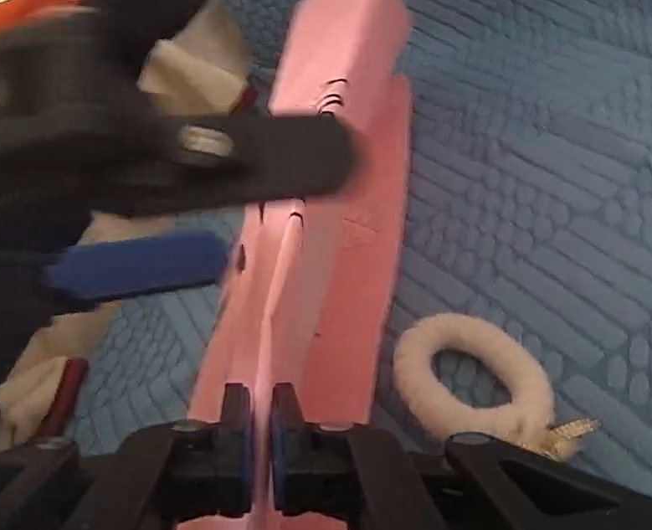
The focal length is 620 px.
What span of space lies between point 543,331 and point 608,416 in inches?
1.85

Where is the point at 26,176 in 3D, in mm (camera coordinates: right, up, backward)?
(-39, 12, -74)

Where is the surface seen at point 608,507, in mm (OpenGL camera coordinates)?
(37, -31, -70)

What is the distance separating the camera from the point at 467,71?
365 millimetres

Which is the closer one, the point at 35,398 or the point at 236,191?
the point at 236,191

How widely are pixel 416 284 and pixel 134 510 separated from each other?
21.9cm

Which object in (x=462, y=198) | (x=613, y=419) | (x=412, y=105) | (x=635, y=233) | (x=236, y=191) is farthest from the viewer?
(x=412, y=105)

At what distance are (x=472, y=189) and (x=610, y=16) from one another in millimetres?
152

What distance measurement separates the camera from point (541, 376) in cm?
20.2

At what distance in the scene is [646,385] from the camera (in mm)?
202

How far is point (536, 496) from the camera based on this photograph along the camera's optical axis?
80 millimetres

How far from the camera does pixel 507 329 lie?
243mm

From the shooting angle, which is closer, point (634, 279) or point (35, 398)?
point (634, 279)

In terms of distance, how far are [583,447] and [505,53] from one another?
0.254 m

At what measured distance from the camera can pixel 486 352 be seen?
0.220 meters

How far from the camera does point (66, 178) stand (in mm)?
78

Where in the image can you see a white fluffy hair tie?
[477, 385]

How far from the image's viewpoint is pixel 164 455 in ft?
0.285
